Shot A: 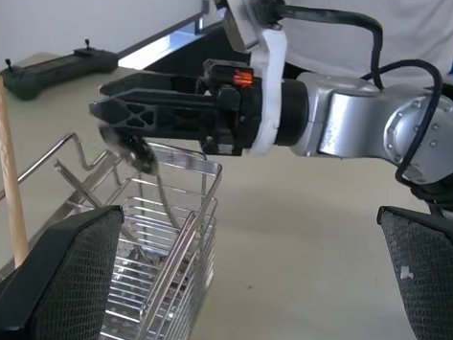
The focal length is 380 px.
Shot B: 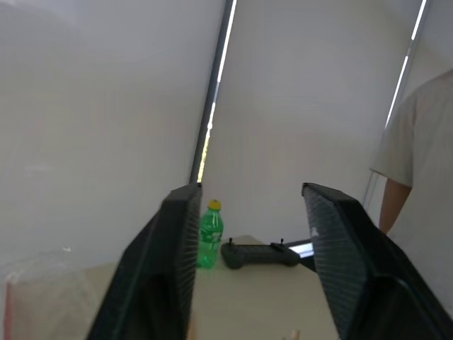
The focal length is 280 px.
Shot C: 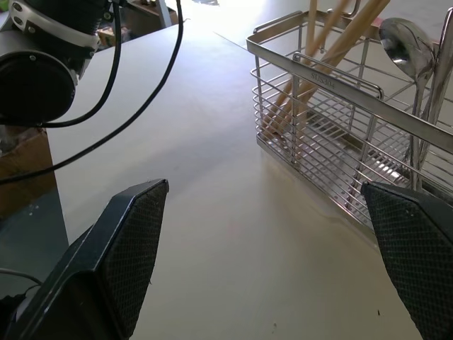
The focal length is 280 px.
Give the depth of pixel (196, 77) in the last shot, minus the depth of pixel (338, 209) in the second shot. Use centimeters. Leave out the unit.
43.0

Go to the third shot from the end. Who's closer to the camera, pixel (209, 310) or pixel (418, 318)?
pixel (418, 318)

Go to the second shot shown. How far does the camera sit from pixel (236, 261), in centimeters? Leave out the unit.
74.5

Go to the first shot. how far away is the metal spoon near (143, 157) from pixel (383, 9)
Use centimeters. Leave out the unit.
82.2

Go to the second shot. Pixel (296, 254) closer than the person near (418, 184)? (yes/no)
no

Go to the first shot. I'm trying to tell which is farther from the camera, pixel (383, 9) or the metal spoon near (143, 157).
pixel (383, 9)

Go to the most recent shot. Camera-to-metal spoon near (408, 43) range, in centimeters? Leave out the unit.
18.0

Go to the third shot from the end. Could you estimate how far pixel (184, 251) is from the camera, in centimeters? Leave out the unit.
19.4

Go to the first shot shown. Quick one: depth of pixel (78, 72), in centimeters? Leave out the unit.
71.0

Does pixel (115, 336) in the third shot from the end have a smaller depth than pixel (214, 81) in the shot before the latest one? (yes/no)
yes

